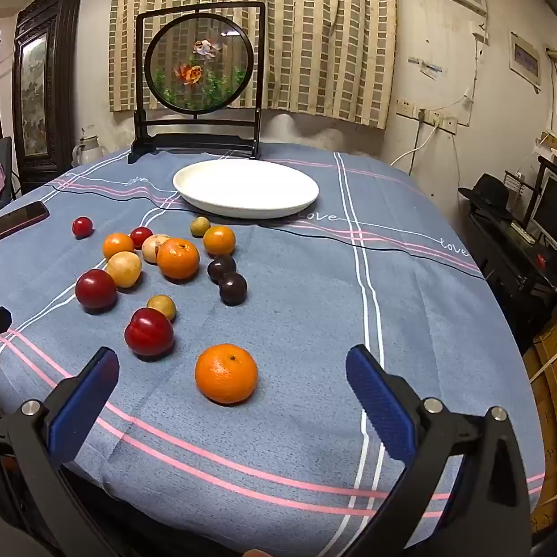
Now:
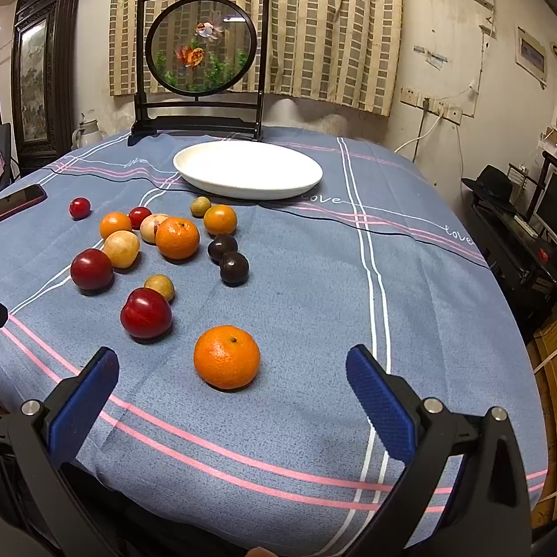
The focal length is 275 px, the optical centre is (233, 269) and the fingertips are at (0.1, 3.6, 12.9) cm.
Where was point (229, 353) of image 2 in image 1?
[228, 369]
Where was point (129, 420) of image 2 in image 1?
[135, 433]
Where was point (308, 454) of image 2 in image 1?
[304, 463]
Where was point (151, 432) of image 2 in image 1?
[155, 444]
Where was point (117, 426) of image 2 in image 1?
[123, 438]
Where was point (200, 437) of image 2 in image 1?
[202, 448]
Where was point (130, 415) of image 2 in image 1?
[136, 429]
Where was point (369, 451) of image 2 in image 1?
[362, 460]
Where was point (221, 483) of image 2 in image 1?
[221, 490]
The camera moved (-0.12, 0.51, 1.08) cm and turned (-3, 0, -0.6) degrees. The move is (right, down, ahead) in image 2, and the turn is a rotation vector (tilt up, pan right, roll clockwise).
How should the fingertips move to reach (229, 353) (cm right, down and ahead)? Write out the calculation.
Same point in image 1: (228, 369)
Lens distortion: small
Corrected for the turn = (228, 369) rotated by (3, 0, 0.6) degrees = (227, 353)
Parallax in x = 227 − 229 = -2 px, too small to triangulate
Depth by eye ≈ 16.5 cm
Right of the camera ≈ -0.3 cm
Down from the camera ≈ 5.2 cm
From the fingertips = (right, down, depth) − fingertips = (-0.3, 5.2, 16.5) − (0.1, 3.6, 12.9) = (-0.4, 1.6, 3.6) cm
Would closing now pinch that exact spot? no
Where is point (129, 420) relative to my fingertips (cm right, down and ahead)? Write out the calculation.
Same point in image 1: (135, 433)
Lens distortion: too large to triangulate
Depth by eye ≈ 14.1 cm
Right of the camera ≈ -6.3 cm
Down from the camera ≈ 9.2 cm
From the fingertips = (right, down, depth) − fingertips = (-6.3, 9.2, 14.1) − (0.1, 3.6, 12.9) = (-6.4, 5.6, 1.2) cm
Would closing now pinch that exact spot? no
